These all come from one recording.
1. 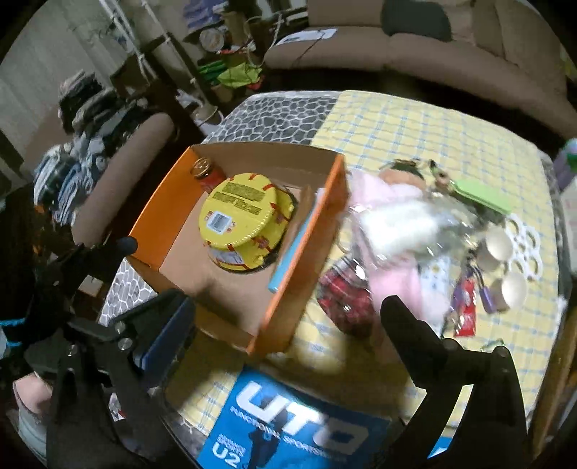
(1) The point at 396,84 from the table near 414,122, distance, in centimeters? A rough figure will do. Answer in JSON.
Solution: {"answer_cm": 57}
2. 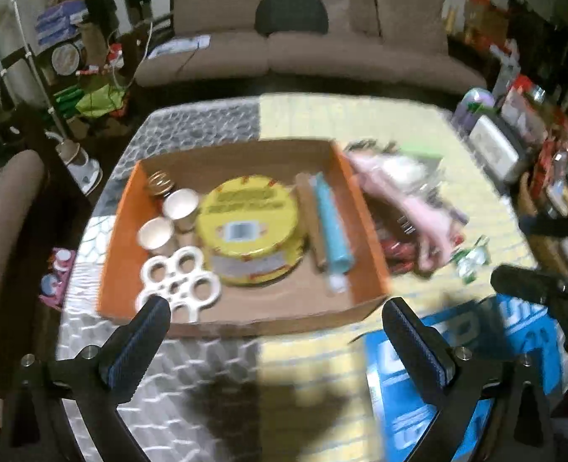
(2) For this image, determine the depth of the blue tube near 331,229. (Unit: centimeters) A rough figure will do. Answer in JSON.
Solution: {"answer_cm": 32}
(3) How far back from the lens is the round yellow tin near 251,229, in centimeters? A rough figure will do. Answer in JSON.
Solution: {"answer_cm": 31}
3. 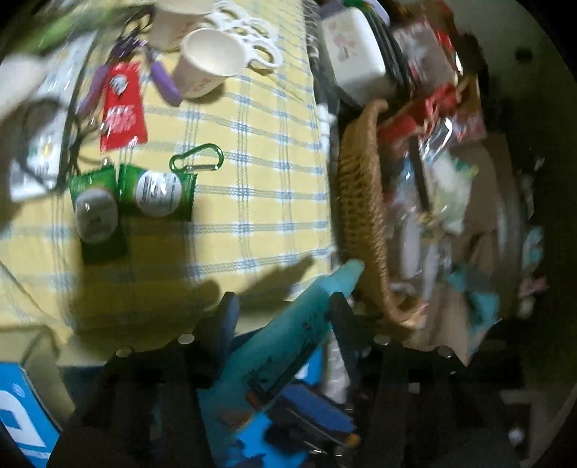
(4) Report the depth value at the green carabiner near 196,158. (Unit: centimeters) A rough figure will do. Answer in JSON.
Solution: {"answer_cm": 15}
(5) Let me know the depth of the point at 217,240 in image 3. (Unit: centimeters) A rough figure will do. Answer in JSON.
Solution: {"answer_cm": 16}
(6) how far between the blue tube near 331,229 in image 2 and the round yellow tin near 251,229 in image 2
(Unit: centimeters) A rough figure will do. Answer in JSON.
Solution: {"answer_cm": 10}
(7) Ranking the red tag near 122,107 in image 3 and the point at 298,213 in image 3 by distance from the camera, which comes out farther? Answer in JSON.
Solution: {"answer": "point at 298,213 in image 3"}
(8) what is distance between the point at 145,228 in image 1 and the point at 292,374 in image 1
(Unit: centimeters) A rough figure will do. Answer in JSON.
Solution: {"answer_cm": 33}
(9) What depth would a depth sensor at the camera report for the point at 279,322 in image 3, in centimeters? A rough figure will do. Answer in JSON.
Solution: {"answer_cm": 10}
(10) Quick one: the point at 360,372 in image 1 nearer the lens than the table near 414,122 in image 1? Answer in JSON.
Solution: {"answer": true}
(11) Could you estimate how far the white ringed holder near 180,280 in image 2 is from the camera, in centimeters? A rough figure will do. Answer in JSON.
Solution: {"answer_cm": 31}
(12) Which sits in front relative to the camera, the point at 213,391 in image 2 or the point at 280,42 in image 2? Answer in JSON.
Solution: {"answer": "point at 213,391 in image 2"}
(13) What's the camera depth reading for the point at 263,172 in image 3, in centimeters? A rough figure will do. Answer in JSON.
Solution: {"answer_cm": 19}
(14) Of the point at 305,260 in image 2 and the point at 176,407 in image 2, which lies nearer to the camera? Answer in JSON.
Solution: {"answer": "point at 176,407 in image 2"}
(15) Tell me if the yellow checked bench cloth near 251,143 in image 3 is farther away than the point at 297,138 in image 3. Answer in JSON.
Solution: {"answer": false}
